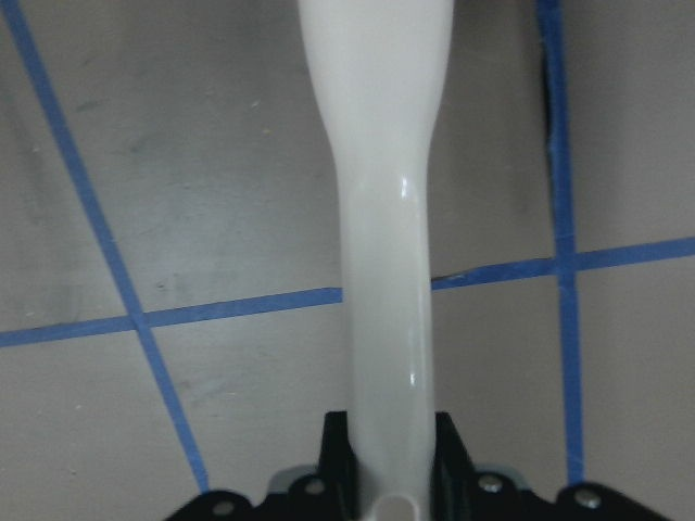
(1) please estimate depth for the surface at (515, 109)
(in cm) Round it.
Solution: 23 cm
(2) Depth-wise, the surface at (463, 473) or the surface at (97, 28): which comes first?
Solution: the surface at (463, 473)
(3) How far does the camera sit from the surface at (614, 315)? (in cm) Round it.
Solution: 26 cm
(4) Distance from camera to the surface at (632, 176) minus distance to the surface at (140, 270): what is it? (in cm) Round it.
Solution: -5 cm
